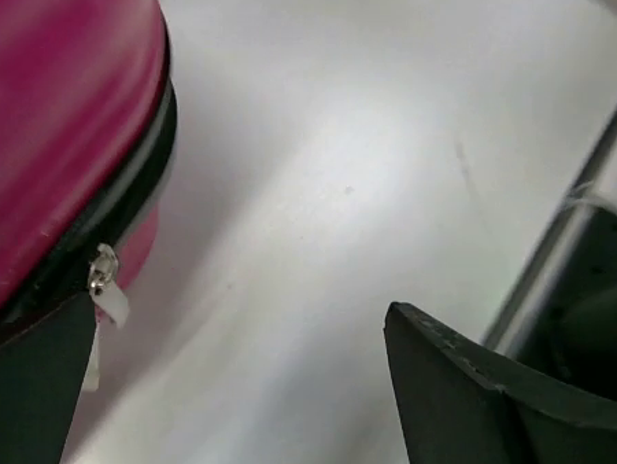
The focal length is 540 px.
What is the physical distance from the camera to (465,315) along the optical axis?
1.091 ft

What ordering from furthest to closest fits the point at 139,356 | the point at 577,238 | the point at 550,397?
the point at 577,238 > the point at 139,356 > the point at 550,397

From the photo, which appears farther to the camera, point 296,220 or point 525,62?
point 525,62

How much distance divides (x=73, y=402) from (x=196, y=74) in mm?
266

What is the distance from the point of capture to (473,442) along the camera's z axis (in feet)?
0.302

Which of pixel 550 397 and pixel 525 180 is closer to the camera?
pixel 550 397

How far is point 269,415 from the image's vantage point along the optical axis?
0.280 m

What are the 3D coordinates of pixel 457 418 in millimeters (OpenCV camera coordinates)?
(27, 34, 100)

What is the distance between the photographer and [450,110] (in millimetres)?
396

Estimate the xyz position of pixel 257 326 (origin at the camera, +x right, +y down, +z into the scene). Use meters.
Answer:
(-0.029, 0.052, 0.298)

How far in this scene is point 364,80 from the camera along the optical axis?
38.7cm

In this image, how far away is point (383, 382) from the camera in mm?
303

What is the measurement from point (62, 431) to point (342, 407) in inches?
7.45

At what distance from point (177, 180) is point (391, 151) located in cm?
14.2

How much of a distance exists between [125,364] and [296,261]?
0.367ft

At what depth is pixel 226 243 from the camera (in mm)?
312

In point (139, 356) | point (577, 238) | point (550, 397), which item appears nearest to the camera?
point (550, 397)

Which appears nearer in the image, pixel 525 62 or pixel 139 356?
pixel 139 356

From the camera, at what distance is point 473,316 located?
1.096ft

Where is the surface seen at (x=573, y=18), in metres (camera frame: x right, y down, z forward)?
(0.216, -0.175, 0.472)

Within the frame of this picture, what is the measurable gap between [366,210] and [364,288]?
0.052m

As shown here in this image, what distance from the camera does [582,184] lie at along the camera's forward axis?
394mm

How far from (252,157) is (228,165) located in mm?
17
